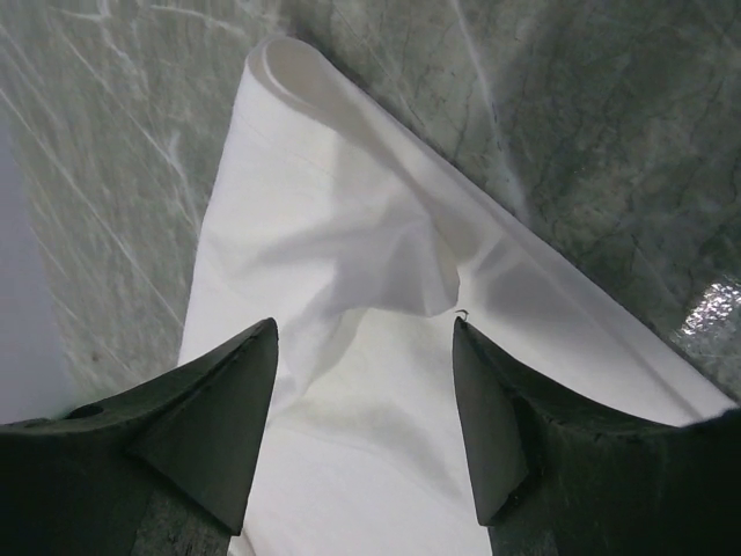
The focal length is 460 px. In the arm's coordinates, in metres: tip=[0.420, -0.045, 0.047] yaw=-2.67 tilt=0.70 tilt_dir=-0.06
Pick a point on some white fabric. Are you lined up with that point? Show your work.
White fabric: at (345, 234)
Spot straight below the gripper: (383, 316)
Gap right in the image: about -0.028 m
Gap up in the image: about 0.019 m
Image right, in the arm's axes = (cos(yaw), sin(yaw)) = (cos(-2.67), sin(-2.67)) = (-0.891, -0.454)
Image up, in the arm's axes = (-sin(yaw), cos(yaw)) = (0.454, -0.891)
Move = gap right * image right + gap up * image up = -0.028 * (-0.891, -0.454) + 0.019 * (0.454, -0.891) = (0.034, -0.004) m
New position = tip + move = (0.420, -0.045) + (0.034, -0.004) = (0.454, -0.049) m
Length of the move = sqrt(0.034^2 + (-0.004)^2) = 0.034 m
Lined up (within 0.02 m)? 0.034 >= 0.02, so no
